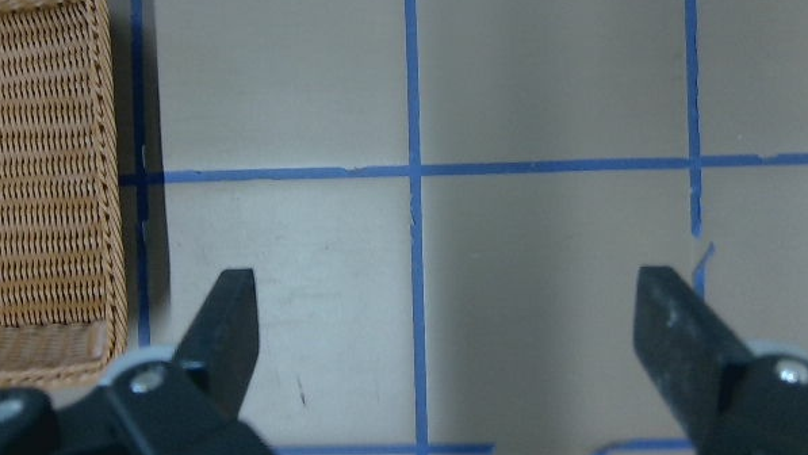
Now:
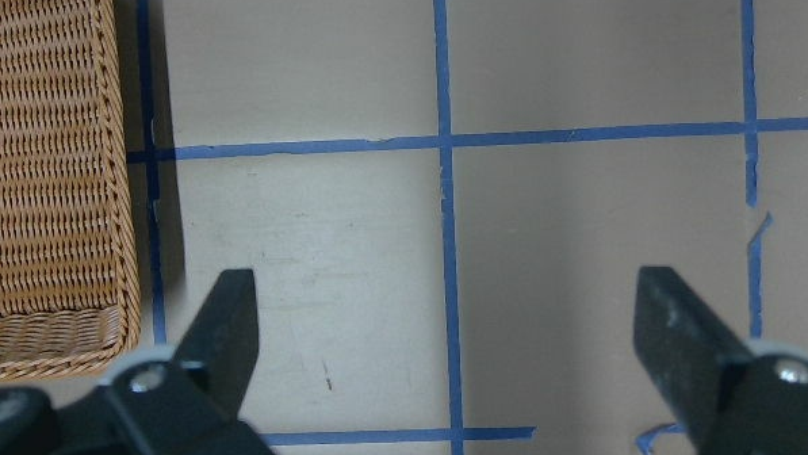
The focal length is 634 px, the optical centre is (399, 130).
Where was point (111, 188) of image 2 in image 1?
[103, 209]
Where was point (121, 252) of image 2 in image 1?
[110, 269]
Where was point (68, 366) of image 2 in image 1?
[57, 376]
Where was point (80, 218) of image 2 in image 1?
[73, 237]
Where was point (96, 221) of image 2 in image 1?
[88, 240]
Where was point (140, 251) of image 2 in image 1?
[128, 269]
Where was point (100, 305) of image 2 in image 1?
[89, 319]
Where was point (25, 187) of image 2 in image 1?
[21, 206]
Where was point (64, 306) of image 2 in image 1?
[55, 320]
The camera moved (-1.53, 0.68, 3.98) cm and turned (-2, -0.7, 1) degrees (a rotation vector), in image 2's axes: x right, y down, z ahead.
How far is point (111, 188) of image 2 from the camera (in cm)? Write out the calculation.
Match in image 1: (103, 209)
Lens distortion: small
With the camera's turn undone = (103, 209) rotated by (2, 0.7, -1) degrees = (115, 191)
Shift in x = 115 − 111 = 4 px, too small to triangulate
Depth ≈ 45.5 cm
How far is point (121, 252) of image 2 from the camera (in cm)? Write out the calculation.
Match in image 1: (110, 269)
Lens distortion: small
With the camera's turn undone = (110, 269) rotated by (2, 0.7, -1) degrees = (124, 250)
Shift in x = 124 − 121 = 3 px, too small to triangulate
Depth ≈ 45.8 cm
